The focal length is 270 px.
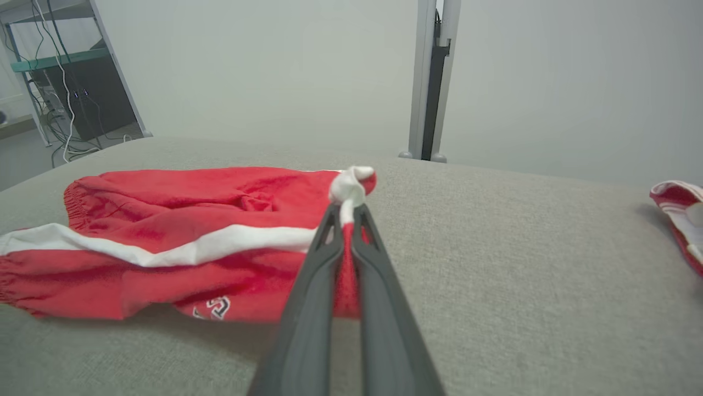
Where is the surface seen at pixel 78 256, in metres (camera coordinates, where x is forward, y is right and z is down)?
(0.167, -0.177, 0.039)

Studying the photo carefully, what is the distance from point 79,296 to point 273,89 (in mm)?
697

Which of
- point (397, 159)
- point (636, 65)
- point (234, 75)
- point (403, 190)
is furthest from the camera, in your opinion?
point (234, 75)

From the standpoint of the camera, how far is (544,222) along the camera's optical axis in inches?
10.06

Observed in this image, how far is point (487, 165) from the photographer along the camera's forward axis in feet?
2.17

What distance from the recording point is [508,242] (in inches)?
9.06

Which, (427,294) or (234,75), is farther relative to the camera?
(234,75)

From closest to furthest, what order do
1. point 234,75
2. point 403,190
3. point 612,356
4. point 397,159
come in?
point 612,356
point 403,190
point 397,159
point 234,75

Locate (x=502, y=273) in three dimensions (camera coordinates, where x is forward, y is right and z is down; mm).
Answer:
(202, 114, 59)

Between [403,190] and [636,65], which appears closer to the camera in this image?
[403,190]

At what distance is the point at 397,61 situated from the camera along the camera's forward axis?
61.2cm

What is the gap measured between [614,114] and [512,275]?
558mm

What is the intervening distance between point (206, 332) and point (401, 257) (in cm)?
14.8

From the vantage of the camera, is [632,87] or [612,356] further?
[632,87]

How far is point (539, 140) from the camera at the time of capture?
0.59m

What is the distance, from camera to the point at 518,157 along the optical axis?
2.053 ft

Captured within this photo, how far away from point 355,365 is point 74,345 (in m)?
0.19

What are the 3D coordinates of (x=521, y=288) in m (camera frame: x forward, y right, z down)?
(0.189, 0.121, 0.066)

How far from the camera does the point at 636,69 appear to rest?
0.47 meters

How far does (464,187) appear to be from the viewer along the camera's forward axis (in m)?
0.32

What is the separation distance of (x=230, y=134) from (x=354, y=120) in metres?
0.45

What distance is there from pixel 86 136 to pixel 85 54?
0.45 metres

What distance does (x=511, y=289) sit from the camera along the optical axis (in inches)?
7.43
